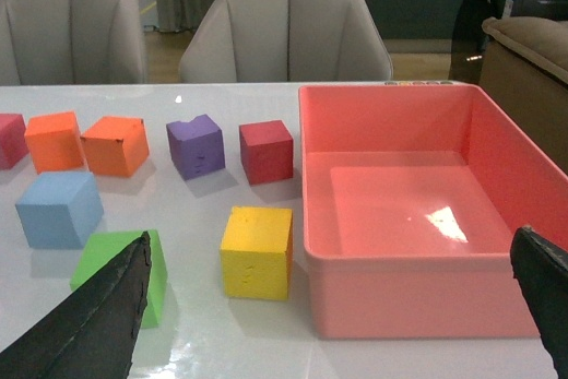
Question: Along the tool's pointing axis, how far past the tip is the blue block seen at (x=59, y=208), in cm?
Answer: 27.4

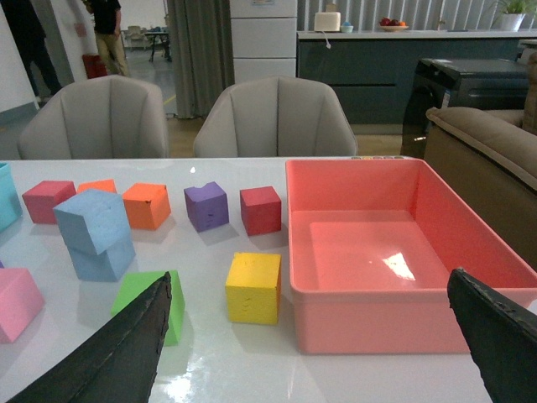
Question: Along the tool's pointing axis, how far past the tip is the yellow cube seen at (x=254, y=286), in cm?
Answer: 20.8

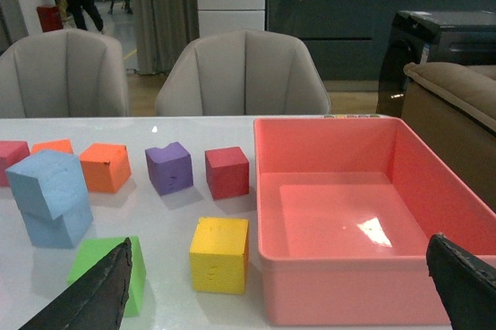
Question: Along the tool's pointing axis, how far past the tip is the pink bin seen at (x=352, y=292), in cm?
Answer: 15.6

